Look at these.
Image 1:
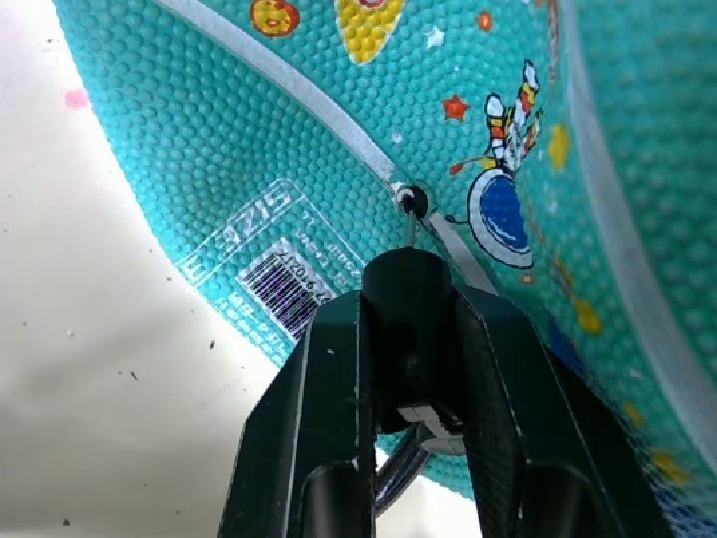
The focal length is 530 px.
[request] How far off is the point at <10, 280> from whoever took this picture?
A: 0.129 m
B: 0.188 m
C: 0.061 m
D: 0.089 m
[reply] B: 0.188 m
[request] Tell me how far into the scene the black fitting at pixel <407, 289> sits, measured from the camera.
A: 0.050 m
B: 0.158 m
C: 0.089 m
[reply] C: 0.089 m
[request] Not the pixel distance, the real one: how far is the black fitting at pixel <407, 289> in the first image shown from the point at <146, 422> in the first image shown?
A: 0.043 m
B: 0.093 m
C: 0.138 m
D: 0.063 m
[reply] C: 0.138 m
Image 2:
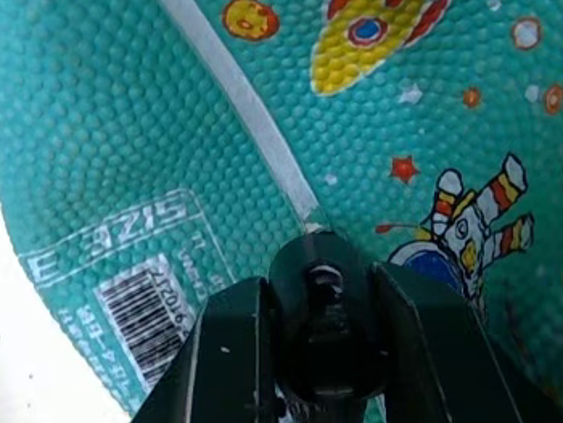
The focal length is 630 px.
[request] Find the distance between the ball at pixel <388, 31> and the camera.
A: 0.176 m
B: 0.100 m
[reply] B: 0.100 m
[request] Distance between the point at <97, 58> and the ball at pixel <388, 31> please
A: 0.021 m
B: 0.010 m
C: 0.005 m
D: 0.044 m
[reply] D: 0.044 m
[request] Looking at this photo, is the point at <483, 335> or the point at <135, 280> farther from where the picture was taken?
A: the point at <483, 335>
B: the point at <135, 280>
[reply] B: the point at <135, 280>
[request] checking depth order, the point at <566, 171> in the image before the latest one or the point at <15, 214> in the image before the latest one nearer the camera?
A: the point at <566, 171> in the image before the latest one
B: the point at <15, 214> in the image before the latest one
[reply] A: the point at <566, 171> in the image before the latest one
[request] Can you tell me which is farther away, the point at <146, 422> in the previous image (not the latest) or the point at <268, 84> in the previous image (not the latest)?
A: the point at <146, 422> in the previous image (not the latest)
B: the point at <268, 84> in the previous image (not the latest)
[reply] A: the point at <146, 422> in the previous image (not the latest)
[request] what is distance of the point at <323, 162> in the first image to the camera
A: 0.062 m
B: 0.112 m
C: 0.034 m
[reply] B: 0.112 m
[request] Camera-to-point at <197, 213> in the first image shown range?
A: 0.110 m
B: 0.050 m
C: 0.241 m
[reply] A: 0.110 m
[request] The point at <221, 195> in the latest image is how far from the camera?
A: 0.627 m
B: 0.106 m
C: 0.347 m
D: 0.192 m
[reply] B: 0.106 m
